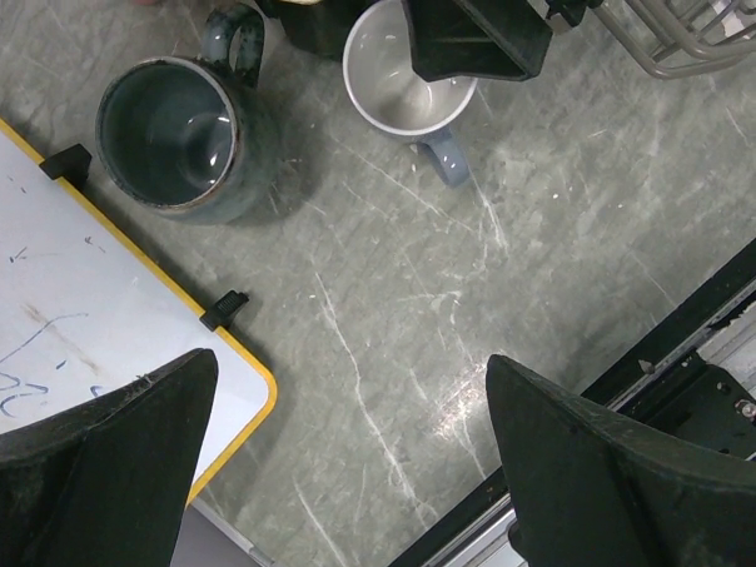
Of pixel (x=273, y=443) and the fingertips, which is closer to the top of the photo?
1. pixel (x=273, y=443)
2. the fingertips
2
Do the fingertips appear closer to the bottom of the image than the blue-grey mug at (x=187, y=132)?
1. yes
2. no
1
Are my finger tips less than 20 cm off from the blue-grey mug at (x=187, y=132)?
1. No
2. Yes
1
